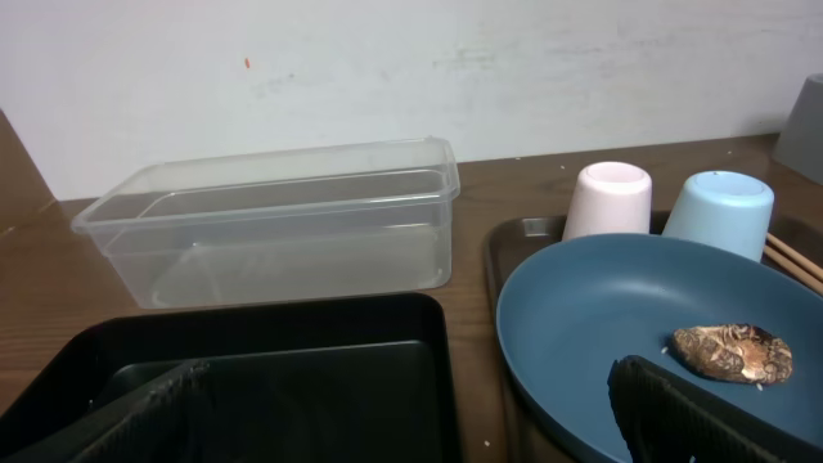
how much further does the gripper need to advance to be level with the brown serving tray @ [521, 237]
311 mm

I'd like the distance from the camera to the dark blue plate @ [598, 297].
321 mm

Sideways, where's the dark blue plate compared to the fingertips?
141 mm right

